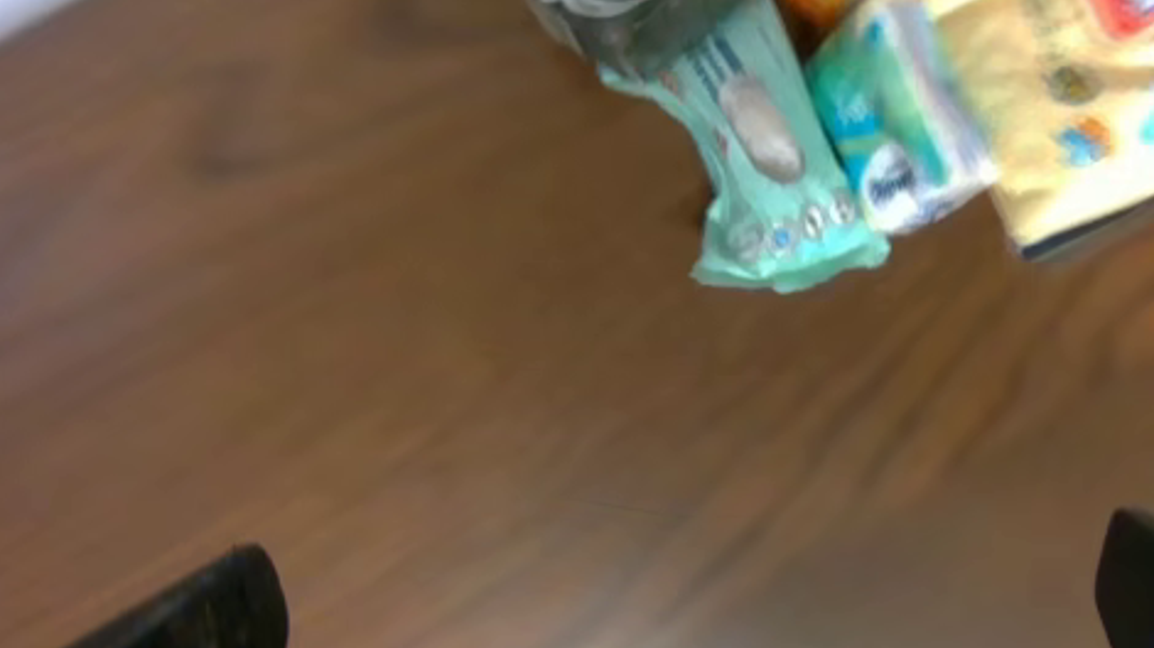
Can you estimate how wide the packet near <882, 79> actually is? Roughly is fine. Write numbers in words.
Five centimetres.
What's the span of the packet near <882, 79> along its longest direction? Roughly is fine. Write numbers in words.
Seven centimetres.
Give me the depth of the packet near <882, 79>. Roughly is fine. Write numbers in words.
Twenty-six centimetres.
